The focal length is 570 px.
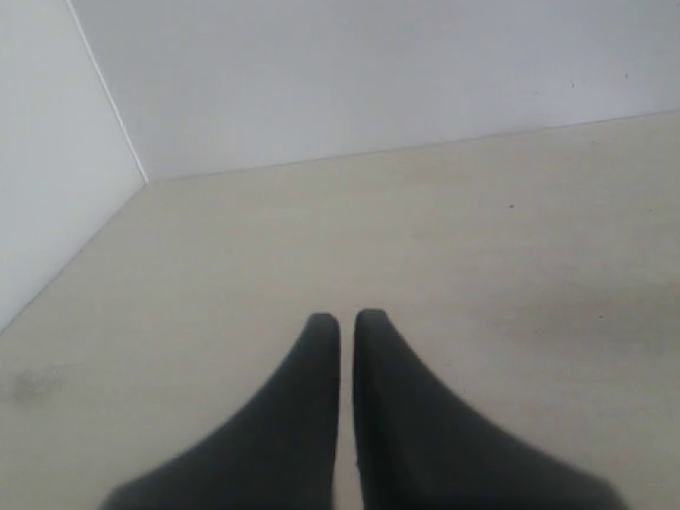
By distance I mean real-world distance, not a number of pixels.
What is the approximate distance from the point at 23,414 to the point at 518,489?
1.454ft

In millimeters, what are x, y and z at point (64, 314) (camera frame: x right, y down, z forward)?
(-244, 52, 522)

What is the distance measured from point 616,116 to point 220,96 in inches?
18.22

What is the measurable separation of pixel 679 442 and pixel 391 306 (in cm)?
19.8

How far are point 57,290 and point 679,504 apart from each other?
20.66 inches

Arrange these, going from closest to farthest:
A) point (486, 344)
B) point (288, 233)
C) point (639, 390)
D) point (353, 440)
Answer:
point (353, 440)
point (639, 390)
point (486, 344)
point (288, 233)

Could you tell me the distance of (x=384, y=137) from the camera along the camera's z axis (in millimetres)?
698

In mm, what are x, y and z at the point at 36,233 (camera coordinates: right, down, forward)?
(-301, -21, 580)

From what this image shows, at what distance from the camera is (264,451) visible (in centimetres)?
6.6

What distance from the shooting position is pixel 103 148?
2.268ft

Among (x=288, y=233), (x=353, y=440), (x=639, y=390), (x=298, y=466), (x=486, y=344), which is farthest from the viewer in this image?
(x=288, y=233)

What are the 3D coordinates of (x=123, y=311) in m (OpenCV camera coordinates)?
(-0.188, 0.048, 0.507)

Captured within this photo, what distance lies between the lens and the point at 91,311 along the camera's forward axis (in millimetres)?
518

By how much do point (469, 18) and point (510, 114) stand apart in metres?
0.122

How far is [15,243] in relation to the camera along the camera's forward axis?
0.553 m

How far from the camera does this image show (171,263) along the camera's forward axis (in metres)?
0.558

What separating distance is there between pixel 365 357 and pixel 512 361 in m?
0.293

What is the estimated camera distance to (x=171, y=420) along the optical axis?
382 mm

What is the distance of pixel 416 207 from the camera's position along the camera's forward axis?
0.556m

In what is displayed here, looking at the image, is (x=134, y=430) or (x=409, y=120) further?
(x=409, y=120)

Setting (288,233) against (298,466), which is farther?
(288,233)

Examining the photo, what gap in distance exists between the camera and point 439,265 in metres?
0.466

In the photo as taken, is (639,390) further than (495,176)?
No
